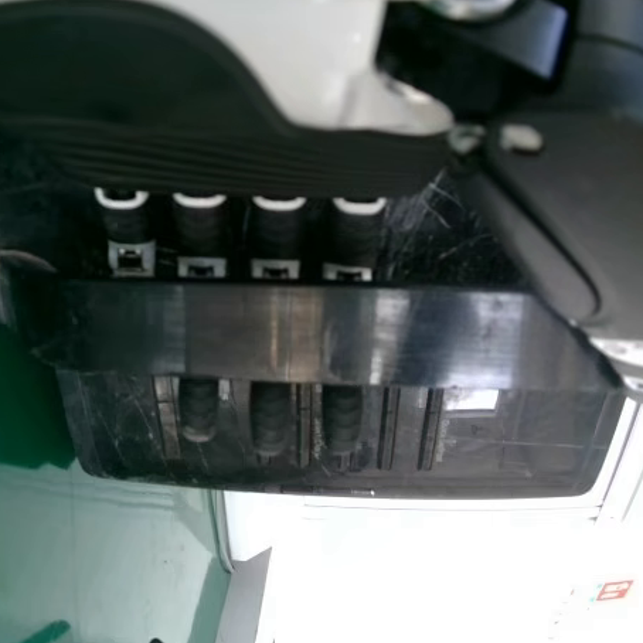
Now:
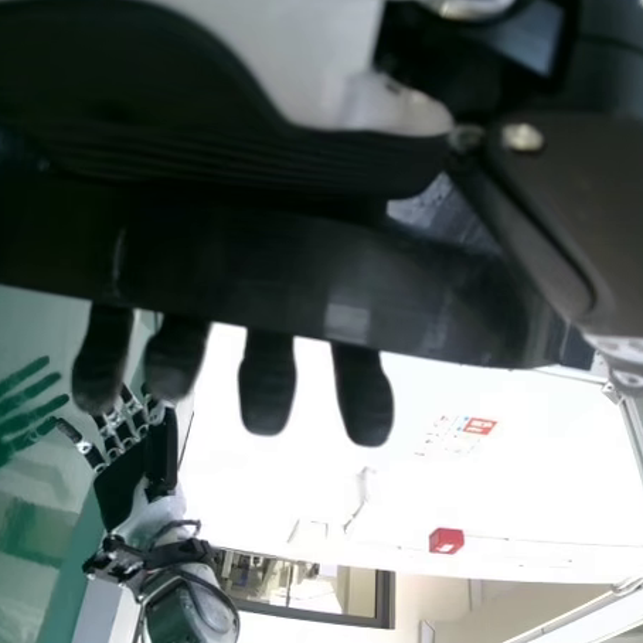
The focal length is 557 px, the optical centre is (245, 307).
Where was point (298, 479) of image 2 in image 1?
out of view
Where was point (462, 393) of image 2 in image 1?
[592, 558]
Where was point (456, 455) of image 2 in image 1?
[591, 630]
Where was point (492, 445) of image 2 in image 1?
[631, 608]
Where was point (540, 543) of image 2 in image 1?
out of view
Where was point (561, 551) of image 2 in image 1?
out of view
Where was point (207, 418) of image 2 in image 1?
out of view
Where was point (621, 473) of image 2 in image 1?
out of view
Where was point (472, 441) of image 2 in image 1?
[608, 609]
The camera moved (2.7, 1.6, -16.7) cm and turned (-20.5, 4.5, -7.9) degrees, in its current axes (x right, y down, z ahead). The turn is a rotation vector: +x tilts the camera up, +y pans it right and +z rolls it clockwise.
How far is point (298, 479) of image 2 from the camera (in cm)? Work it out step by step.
Match in image 1: out of view, so can't triangulate
Depth by eye ≈ 139.5 cm
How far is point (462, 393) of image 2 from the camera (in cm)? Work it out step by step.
Match in image 1: (592, 558)
Lens distortion: too large to triangulate
Depth by eye ≈ 110.3 cm
